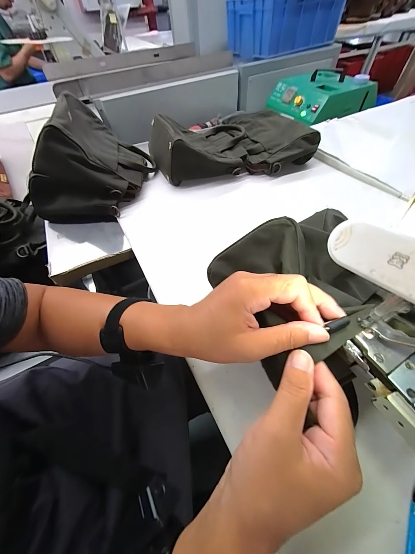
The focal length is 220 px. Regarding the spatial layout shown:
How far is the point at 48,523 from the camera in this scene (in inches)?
10.62

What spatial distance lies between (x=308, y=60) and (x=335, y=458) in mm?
1726

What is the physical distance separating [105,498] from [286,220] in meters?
0.419

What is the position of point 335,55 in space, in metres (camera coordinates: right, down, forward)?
(0.699, -1.209, 1.213)

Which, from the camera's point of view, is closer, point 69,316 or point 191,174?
point 69,316

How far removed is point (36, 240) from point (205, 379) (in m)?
0.568

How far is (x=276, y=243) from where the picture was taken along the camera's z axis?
0.802ft

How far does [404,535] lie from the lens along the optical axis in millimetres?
208

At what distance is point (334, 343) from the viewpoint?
0.602 feet

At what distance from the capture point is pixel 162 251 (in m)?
0.580

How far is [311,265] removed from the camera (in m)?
0.263

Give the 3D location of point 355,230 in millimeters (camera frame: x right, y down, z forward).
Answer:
(68, -22, 103)

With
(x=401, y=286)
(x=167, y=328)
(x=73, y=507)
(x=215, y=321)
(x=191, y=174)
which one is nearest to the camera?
(x=401, y=286)

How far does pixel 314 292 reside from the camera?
20.4cm

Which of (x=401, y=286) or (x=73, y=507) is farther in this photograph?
(x=73, y=507)

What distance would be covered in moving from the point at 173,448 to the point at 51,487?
0.158 m

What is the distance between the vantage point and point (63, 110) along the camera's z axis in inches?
18.78

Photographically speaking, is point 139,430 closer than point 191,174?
Yes

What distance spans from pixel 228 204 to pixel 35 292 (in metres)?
0.454

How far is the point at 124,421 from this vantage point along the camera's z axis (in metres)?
0.344

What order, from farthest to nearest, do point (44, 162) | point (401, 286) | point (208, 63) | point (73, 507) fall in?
point (208, 63) > point (44, 162) > point (73, 507) > point (401, 286)

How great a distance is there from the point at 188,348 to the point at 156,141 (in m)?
0.579

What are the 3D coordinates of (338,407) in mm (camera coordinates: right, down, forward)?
(96, 96, 163)
